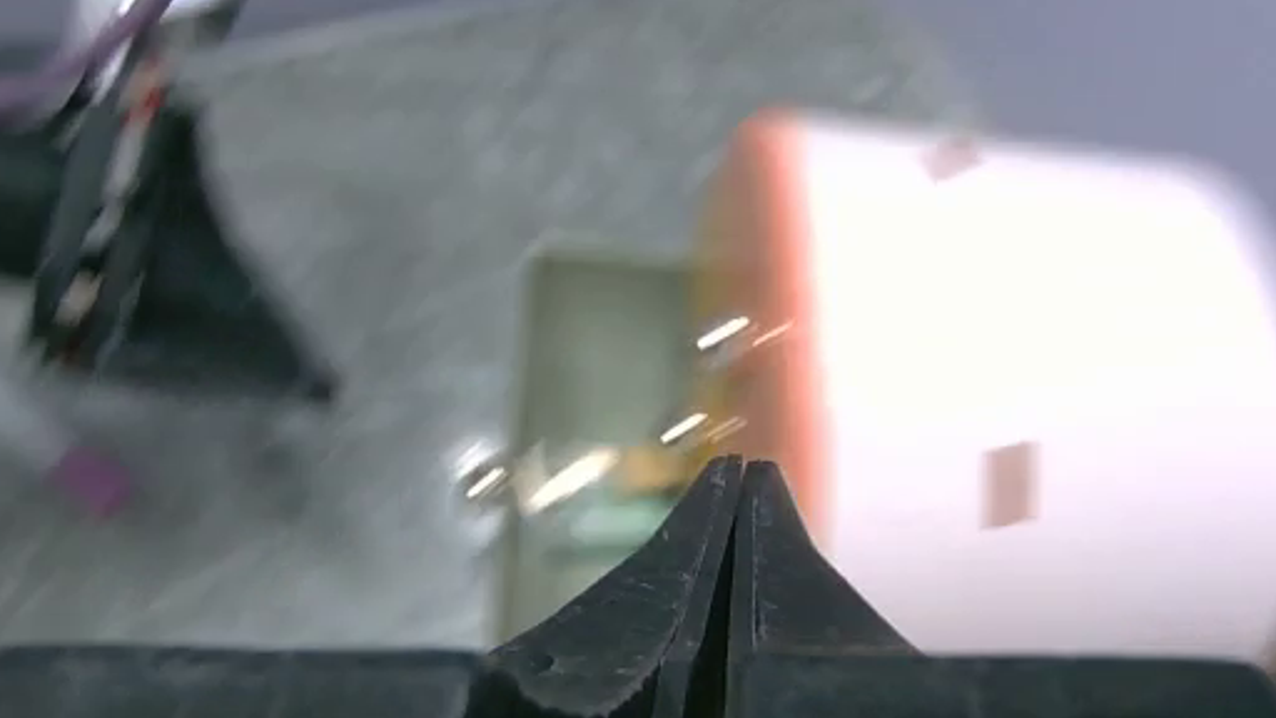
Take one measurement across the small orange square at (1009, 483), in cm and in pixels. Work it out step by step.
Physical size: about 2.2 cm
Endpoints: (1009, 447), (1009, 524)
Size in the image = 524 - 447 = 77 px
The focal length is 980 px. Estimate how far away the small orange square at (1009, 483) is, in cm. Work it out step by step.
Distance = focal length * physical size / size in the image = 980 * 2.2 / 77 = 28.0 cm
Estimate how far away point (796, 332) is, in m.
0.271
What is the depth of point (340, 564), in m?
0.456
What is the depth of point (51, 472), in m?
0.448
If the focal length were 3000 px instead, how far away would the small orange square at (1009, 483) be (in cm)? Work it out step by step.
Distance = focal length * physical size / size in the image = 3000 * 2.2 / 77 = 85.7 cm
